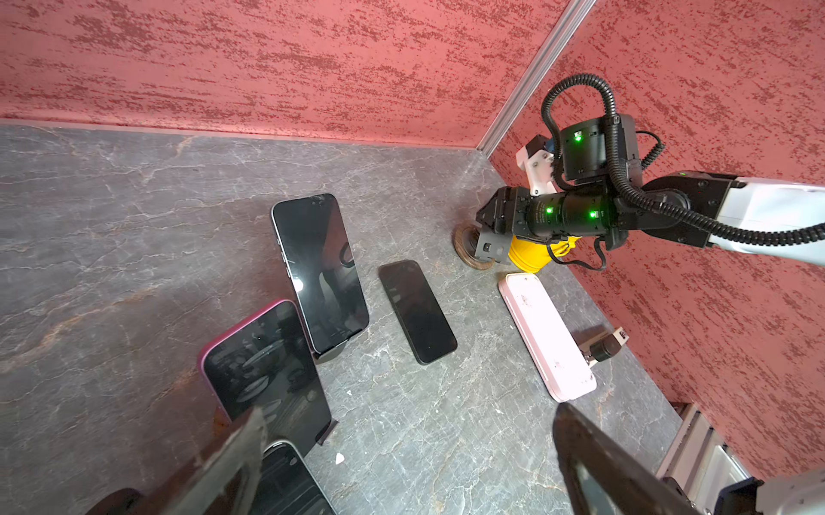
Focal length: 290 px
Does the pink-rimmed phone at pixel <256, 363> sit sideways between the dark phone at pixel <419, 313> and the image's left edge?
[1] yes [2] no
-> 1
Placing a thin print of this photo face up on a lightbox and looking down, which side would the pink case at pixel <560, 362> appear on: left or right?
[1] left [2] right
-> 2
Approaching the dark phone at pixel <419, 313> to sweep it over to the pink-rimmed phone at pixel <256, 363>: come at it from the right or left, in camera terms?
[1] right [2] left
-> 1
